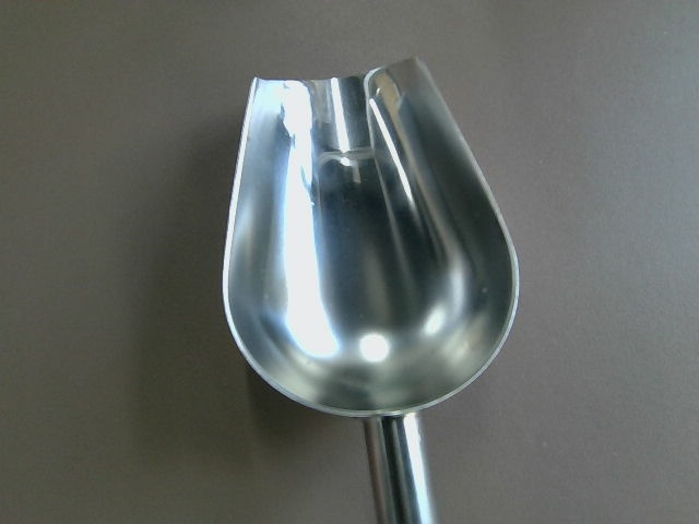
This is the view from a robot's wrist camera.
estimated depth of the point at (47, 27)	234 millimetres.
line length the point at (490, 25) to the point at (84, 193)	195 millimetres.
the point at (472, 466) or the point at (490, 25) nearer camera	The point at (472, 466).
estimated depth of the point at (521, 158)	216 millimetres.
